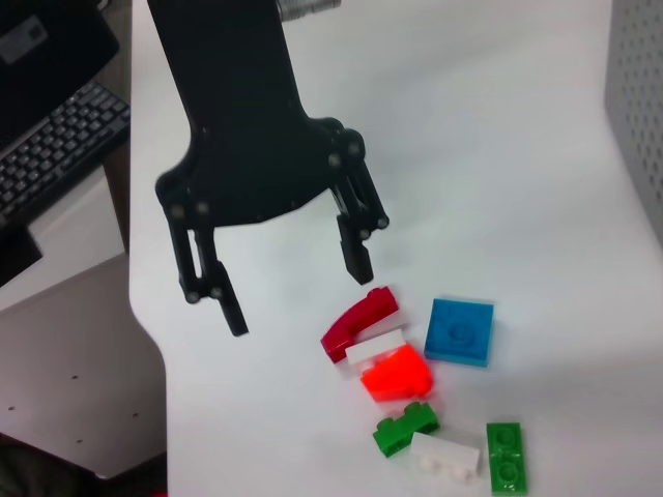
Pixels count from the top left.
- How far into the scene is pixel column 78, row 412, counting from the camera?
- 0.900 m
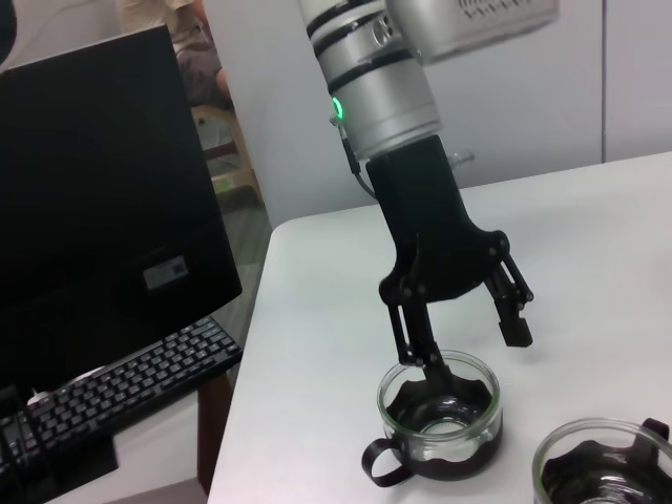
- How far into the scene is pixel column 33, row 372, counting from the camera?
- 0.729 m
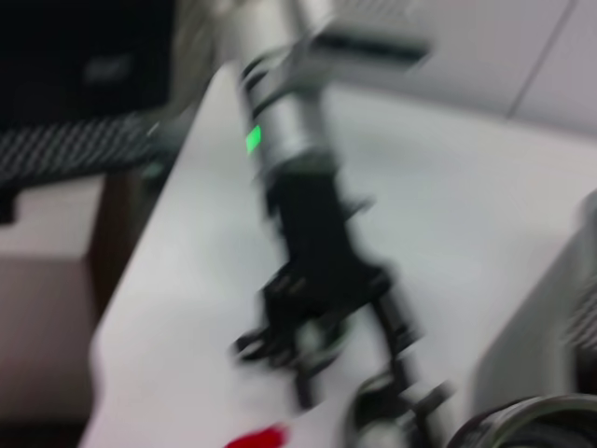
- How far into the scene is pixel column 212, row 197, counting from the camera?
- 0.568 m
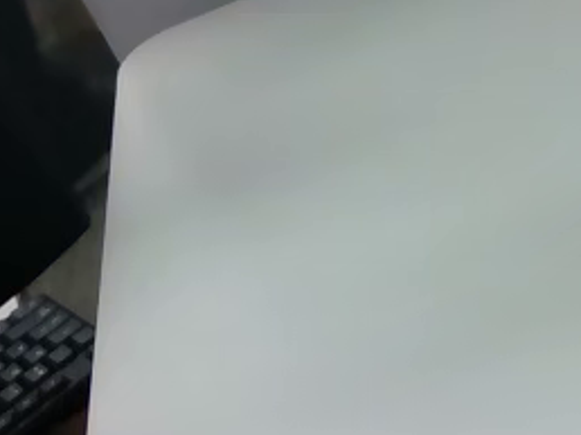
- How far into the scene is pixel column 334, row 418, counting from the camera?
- 0.446 m
